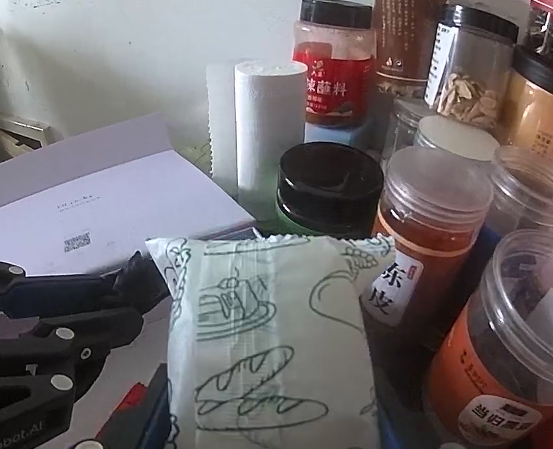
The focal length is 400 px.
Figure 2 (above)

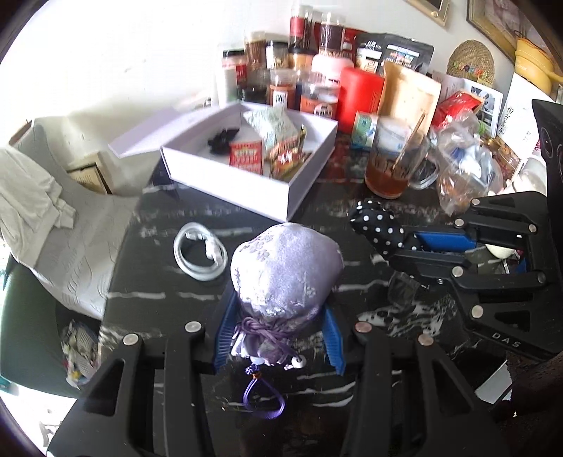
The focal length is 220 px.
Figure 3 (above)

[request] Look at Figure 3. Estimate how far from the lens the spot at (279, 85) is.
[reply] 40.4 centimeters.
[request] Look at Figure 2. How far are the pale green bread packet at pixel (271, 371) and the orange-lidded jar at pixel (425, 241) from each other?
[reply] 13.3 centimeters.
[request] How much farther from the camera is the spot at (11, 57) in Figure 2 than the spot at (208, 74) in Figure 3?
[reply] 13.6 centimeters.
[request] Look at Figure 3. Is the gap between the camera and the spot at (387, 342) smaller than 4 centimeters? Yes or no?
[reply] No.
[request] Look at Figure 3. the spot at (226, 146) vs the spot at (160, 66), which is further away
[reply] The spot at (160, 66).
